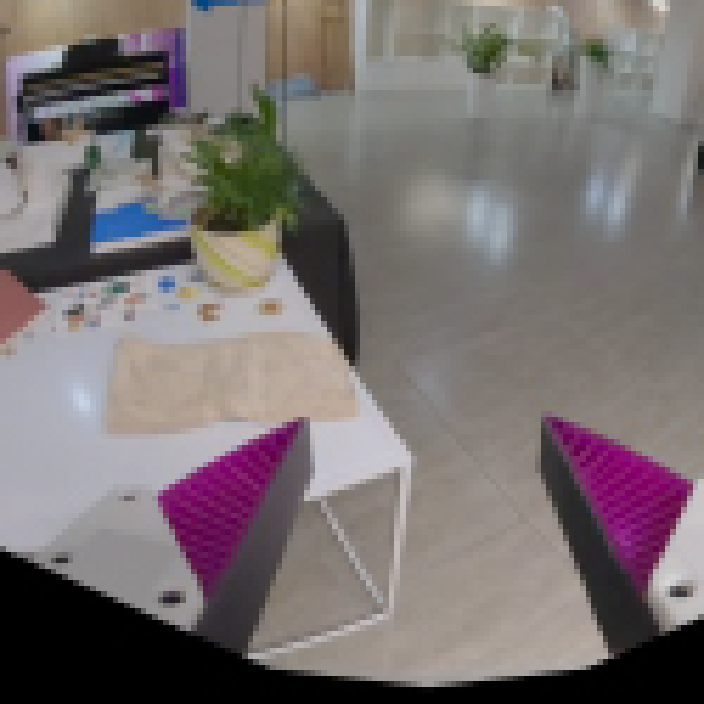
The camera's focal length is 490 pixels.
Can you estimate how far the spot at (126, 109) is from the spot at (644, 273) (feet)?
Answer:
13.6
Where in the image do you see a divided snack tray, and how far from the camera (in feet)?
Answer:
can't see any divided snack tray
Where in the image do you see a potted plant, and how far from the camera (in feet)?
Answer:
(239, 183), 2.6 feet
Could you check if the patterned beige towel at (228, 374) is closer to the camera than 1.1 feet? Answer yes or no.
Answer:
no
